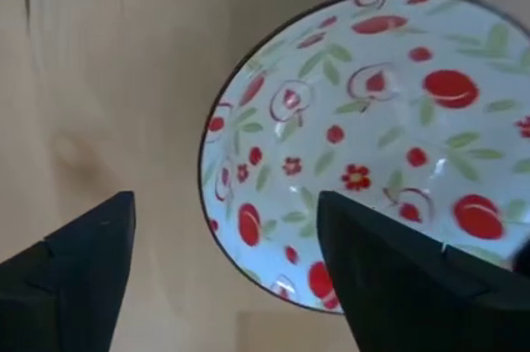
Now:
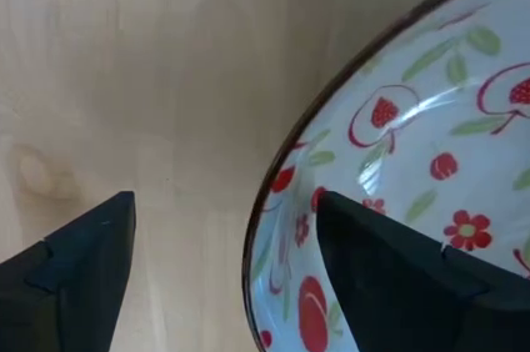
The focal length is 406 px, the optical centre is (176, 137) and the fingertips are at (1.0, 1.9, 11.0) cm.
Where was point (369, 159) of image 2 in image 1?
[286, 129]
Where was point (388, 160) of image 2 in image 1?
[299, 131]
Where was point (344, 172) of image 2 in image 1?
[271, 138]
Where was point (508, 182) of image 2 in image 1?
[374, 143]
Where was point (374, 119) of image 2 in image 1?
[285, 103]
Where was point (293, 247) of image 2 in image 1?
[235, 181]
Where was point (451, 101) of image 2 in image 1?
[332, 91]
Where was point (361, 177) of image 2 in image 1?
[283, 142]
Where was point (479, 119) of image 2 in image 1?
[351, 102]
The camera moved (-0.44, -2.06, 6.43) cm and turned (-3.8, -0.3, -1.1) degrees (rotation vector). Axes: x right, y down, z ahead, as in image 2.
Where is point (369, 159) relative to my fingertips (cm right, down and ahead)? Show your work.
In image 1: (286, 129)
Lens distortion: small
Without the rotation = (286, 129) rotated by (3.8, 0.3, 1.1) degrees = (289, 104)
Disparity in x = 289 - 369 = -80 px
Pixels from centre = 289 - 176 = 113 px
Depth = (focal length × move right - pixels from centre × move ahead) / disparity = (406 × (-0.44) - 113 × 6.43) / (-80) = (-178.64 - 726.59) / (-80) = -905.23 / (-80) = 11.3 cm
Right of the camera = (x - centre x) × depth / focal length = (369 - 176) × 11.3 / 406 = 5.4 cm
Down from the camera = (y - centre y) × depth / focal length = (159 - 137) × 11.3 / 406 = 0.6 cm
Offset = (right, down, depth) - fingertips = (5.4, 0.6, 11.3) - (1.0, 1.9, 11.0) = (4.4, -1.3, 0.3) cm
Between the fingers? maybe
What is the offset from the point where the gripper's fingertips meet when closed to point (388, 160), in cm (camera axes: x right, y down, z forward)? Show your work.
In image 1: (299, 131)
Lens distortion: small
Without the rotation = (299, 131) rotated by (3.8, 0.3, 1.1) degrees = (302, 106)
Disparity in x = 302 - 388 = -86 px
Pixels from centre = 302 - 176 = 126 px
Depth = (focal length × move right - pixels from centre × move ahead) / disparity = (406 × (-0.44) - 126 × 6.43) / (-86) = (-178.64 - 810.18) / (-86) = -988.82 / (-86) = 11.5 cm
Right of the camera = (x - centre x) × depth / focal length = (388 - 176) × 11.5 / 406 = 6.0 cm
Down from the camera = (y - centre y) × depth / focal length = (160 - 137) × 11.5 / 406 = 0.7 cm
Offset = (right, down, depth) - fingertips = (6.0, 0.7, 11.5) - (1.0, 1.9, 11.0) = (5.0, -1.2, 0.5) cm
Between the fingers? no
